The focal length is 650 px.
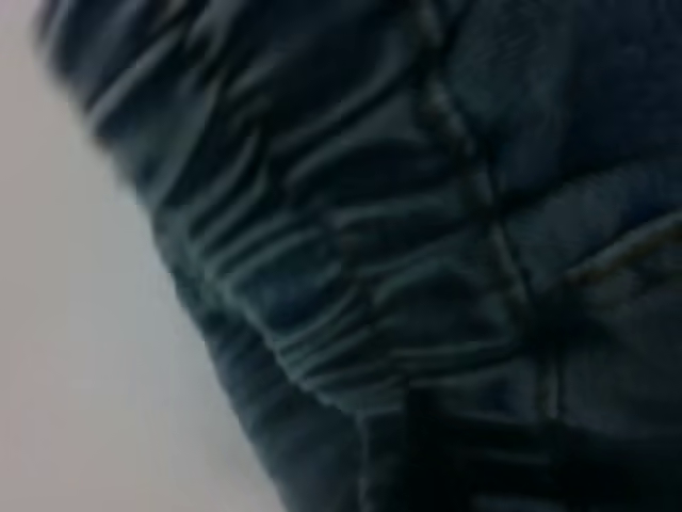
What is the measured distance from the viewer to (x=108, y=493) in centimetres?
33.5

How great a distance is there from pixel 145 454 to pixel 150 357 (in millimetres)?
61

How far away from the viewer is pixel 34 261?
0.274 meters

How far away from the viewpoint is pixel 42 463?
1.146 ft

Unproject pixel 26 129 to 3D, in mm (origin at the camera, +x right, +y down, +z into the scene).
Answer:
(-114, -49, 242)

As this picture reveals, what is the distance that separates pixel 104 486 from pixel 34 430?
0.152 feet

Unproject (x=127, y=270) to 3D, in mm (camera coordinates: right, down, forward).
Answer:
(-82, 3, 257)

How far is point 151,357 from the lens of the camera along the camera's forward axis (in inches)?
10.74

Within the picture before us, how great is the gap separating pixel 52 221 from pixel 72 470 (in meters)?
0.149

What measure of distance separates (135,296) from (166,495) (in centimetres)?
11.3

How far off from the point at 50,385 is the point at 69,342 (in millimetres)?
35

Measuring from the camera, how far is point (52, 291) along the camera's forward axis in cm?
27.8

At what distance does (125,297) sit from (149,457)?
0.088 metres

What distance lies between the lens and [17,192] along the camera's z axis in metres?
0.259

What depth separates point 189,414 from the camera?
0.917 feet

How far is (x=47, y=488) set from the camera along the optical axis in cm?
35.9

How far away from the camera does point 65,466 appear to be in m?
0.340

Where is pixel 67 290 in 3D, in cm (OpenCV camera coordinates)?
(-11.3, 1.2, 27.4)
